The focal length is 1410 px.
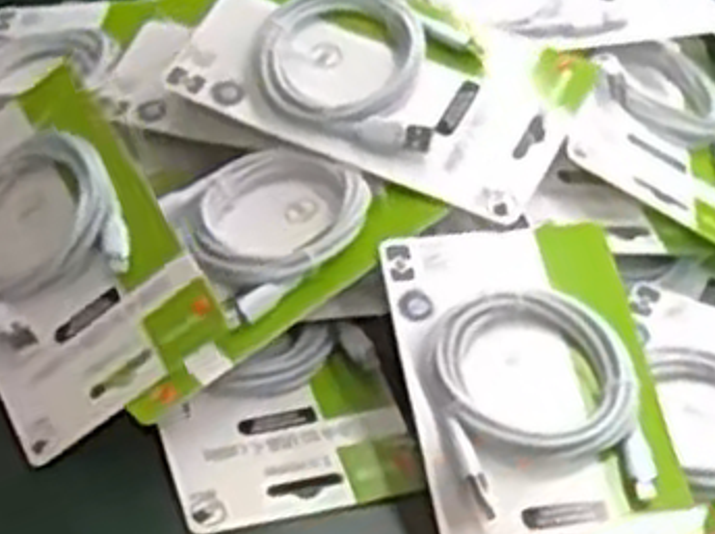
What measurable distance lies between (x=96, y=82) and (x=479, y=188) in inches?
8.39

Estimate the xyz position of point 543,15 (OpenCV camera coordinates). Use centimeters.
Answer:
(9.2, -12.5, 70.6)

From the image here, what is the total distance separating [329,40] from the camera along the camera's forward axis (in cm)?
66.8

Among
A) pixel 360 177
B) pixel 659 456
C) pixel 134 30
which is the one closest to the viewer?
pixel 659 456

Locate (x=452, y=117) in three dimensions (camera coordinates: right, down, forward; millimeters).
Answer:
(43, -68, 644)

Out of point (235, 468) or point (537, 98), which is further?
point (537, 98)

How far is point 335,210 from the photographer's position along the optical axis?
63.2 centimetres

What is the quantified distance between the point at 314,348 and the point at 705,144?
0.228 metres

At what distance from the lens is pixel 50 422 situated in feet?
1.896

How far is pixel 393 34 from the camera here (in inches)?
26.42

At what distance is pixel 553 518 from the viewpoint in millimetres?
543

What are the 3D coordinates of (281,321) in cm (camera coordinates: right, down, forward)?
(-3.2, 2.3, 59.0)

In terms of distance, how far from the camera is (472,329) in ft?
1.905

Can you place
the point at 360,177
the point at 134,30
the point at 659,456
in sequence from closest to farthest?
1. the point at 659,456
2. the point at 360,177
3. the point at 134,30

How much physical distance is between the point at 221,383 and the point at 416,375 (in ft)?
0.274

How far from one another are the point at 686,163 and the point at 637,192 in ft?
0.141

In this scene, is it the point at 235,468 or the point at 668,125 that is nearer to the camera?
the point at 235,468

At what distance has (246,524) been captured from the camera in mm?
561

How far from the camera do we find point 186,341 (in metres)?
0.576

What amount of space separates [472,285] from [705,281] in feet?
0.504

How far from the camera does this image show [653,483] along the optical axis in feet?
1.796

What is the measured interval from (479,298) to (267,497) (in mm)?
120

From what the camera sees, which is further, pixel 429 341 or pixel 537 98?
pixel 537 98
